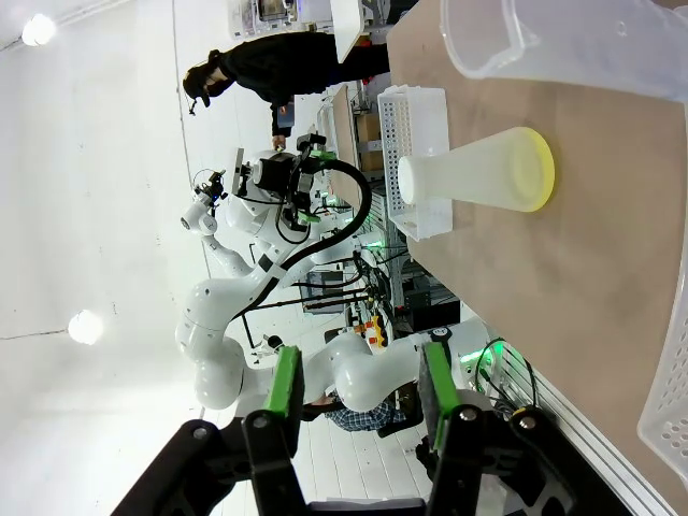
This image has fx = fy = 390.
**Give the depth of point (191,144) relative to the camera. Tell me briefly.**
In camera coordinates, point (191,144) has a depth of 4.04 m.

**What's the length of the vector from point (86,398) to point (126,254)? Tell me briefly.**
As the crow flies, point (86,398) to point (126,254) is 1.93 m.

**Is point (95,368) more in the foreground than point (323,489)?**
No.

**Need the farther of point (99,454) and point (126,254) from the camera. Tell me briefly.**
Of point (99,454) and point (126,254), the one farther from the camera is point (126,254).

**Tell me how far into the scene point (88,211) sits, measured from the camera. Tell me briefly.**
From the viewpoint of this photo, point (88,211) is 4.10 m away.

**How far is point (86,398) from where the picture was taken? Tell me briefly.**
The distance between the lens and point (86,398) is 3.94 m.

